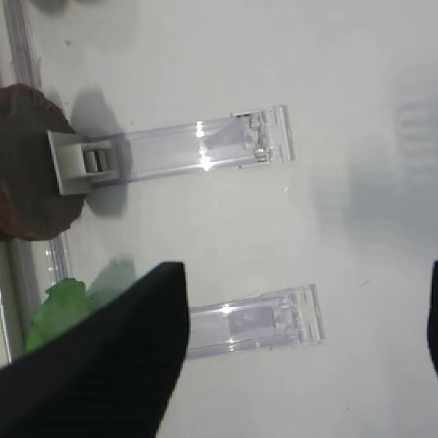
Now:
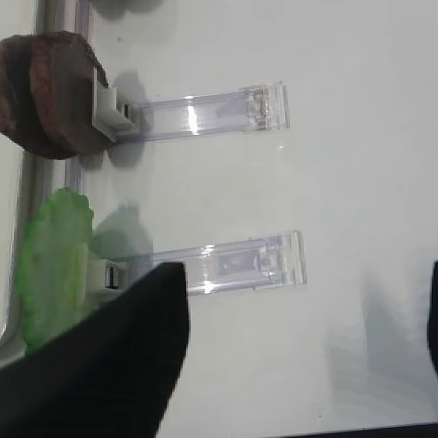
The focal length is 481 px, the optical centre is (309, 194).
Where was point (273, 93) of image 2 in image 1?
[272, 119]
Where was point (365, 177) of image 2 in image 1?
[385, 220]
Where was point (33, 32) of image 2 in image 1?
out of view
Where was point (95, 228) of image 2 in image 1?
[89, 289]
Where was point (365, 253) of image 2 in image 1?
[386, 307]
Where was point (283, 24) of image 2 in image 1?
[277, 14]
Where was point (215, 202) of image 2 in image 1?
[217, 254]
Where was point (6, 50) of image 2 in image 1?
out of view
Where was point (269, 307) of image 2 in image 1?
[287, 366]
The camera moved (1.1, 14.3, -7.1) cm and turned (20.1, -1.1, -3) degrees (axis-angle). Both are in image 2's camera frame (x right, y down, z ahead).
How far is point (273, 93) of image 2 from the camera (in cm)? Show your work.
Match in image 1: (272, 119)
Lens distortion: small
Without the rotation = (272, 119) rotated by (-20.1, 1.1, 3) degrees = (281, 288)
Disparity in y = 288 - 93 = 195 px
Pixels from centre = 288 - 194 = 94 px
Depth = (focal length * move down - pixels from centre * move ahead) / disparity = (481 * 14.3 - 94 * (-7.1)) / 195 = (6878.3 - (-667.4)) / 195 = 7545.7 / 195 = 38.7 cm
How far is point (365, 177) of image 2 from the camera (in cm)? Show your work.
Match in image 1: (385, 220)
Lens distortion: small
Without the rotation = (385, 220) rotated by (-20.1, 1.1, 3) degrees = (395, 405)
Disparity in y = 405 - 177 = 228 px
Pixels from centre = 405 - 194 = 211 px
Depth = (focal length * move down - pixels from centre * move ahead) / disparity = (481 * 14.3 - 211 * (-7.1)) / 228 = (6878.3 - (-1498.1)) / 228 = 8376.4 / 228 = 36.7 cm
